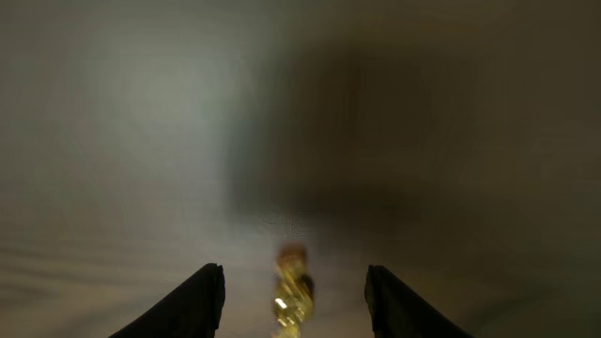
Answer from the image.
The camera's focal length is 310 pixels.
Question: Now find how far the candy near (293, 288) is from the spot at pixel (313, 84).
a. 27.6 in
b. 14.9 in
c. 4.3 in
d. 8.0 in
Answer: c

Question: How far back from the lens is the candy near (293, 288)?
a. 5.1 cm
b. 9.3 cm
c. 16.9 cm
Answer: c

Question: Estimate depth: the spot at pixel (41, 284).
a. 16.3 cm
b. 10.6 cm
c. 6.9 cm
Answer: a

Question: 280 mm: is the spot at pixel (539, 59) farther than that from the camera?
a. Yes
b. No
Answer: b

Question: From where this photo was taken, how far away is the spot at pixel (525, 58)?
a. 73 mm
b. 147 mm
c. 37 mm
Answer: b

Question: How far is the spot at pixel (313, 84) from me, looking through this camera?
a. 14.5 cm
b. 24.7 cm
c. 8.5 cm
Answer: a

